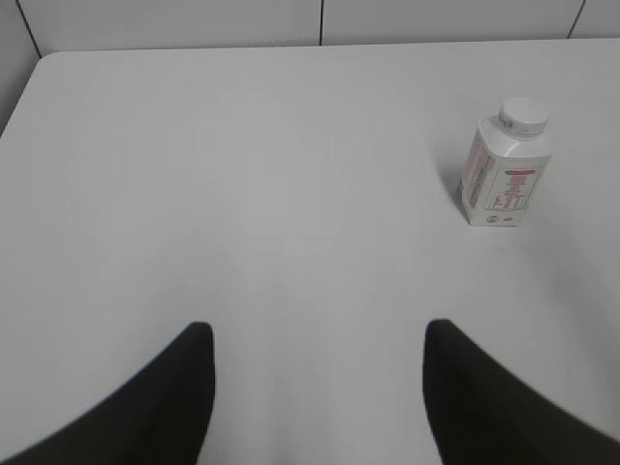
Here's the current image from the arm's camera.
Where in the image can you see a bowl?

Not in frame.

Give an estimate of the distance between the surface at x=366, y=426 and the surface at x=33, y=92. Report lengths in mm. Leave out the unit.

568

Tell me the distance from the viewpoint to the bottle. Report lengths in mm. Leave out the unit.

398

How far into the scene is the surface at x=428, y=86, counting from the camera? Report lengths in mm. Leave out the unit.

601

